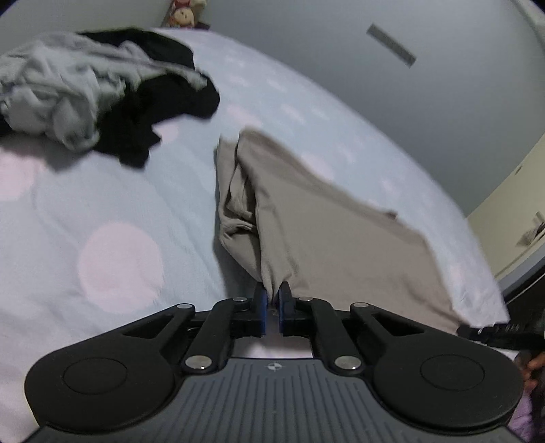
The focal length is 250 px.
The z-distance from the camera to the grey wall at <340, 30> is 52.2 inches.
The distance between the lens and point <222, 342> is 2.7 inches.
The distance between the camera and the black garment at <159, 95> comes out to 10.8 inches.
The photo places point <73, 248> at a depth of 5.3 inches.
Measured point to point, the black garment at <159, 95> and the grey wall at <340, 30> are 67.2 inches apart.
